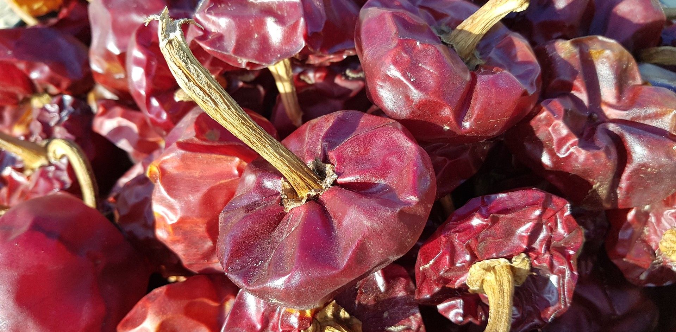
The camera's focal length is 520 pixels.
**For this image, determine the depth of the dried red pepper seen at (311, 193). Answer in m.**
About 0.118 m from the camera.

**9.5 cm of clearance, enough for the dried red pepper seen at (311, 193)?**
Yes.

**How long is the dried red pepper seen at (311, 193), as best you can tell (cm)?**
My estimate is 7.3 cm.

